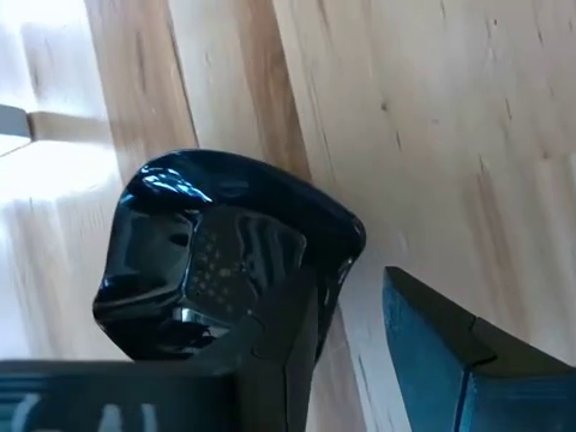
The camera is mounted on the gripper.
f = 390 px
The glossy black teardrop plate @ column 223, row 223 lies roughly 5 cm from the fingertips.
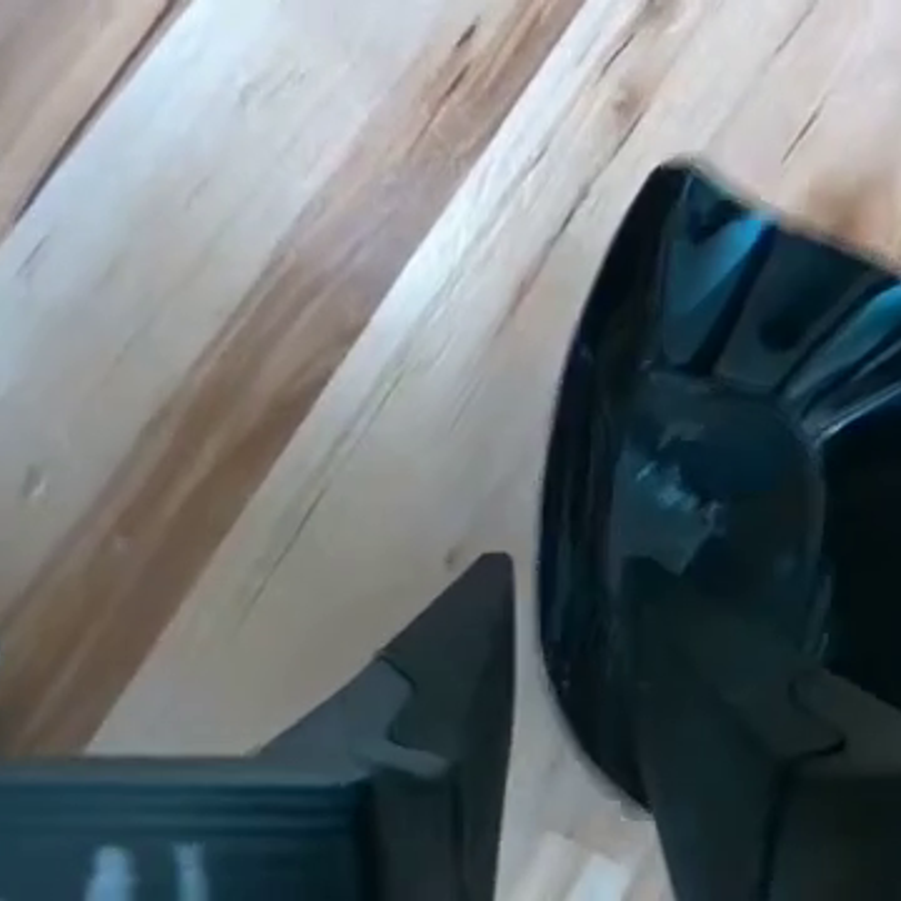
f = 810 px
The glossy black rounded mini plate @ column 769, row 464 lies roughly 4 cm from the fingertips.
